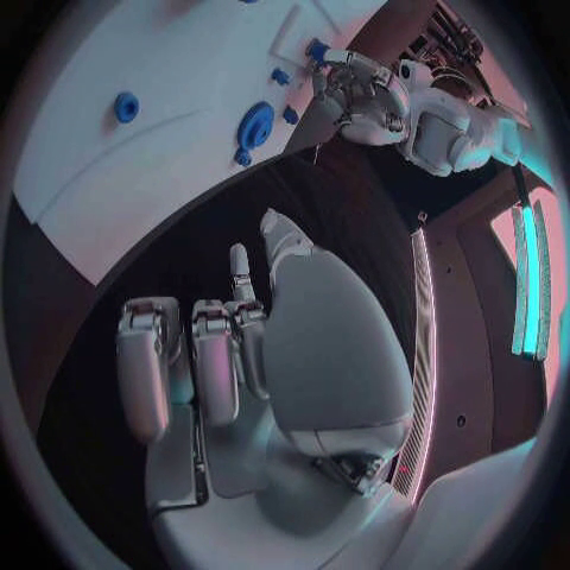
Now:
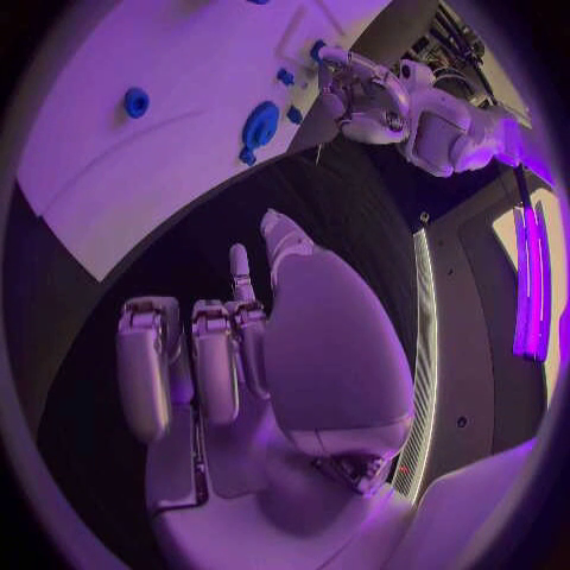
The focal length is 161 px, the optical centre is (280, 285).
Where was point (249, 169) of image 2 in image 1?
[246, 170]
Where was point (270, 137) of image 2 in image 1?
[265, 137]
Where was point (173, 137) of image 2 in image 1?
[168, 139]
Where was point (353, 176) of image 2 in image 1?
[351, 176]
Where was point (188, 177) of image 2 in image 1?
[183, 179]
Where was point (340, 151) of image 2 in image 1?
[337, 152]
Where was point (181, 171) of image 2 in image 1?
[176, 173]
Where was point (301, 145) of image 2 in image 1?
[297, 146]
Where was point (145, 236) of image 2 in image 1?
[141, 238]
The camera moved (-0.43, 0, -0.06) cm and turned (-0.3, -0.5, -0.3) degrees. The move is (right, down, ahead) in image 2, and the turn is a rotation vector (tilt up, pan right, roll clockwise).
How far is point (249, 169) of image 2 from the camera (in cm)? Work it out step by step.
Match in image 1: (246, 170)
Lens distortion: too large to triangulate
Depth by eye ≈ 27.2 cm
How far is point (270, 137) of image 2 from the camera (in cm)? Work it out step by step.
Match in image 1: (265, 137)
Lens distortion: too large to triangulate
Depth by eye ≈ 19.6 cm
